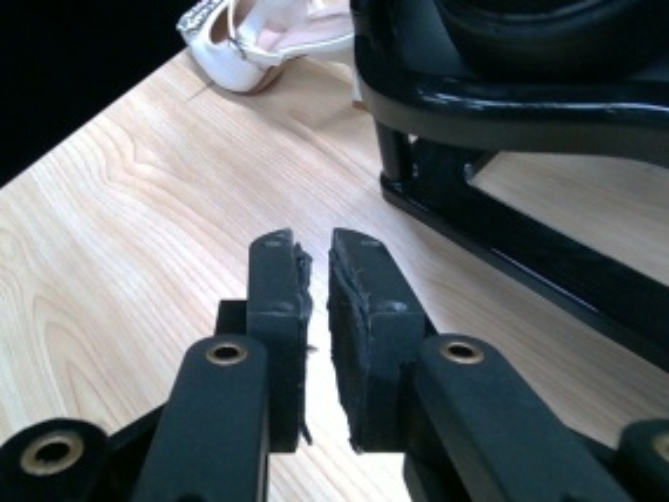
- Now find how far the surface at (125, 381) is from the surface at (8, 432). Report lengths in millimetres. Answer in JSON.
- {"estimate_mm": 78}
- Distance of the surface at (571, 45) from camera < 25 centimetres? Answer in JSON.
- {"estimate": true}
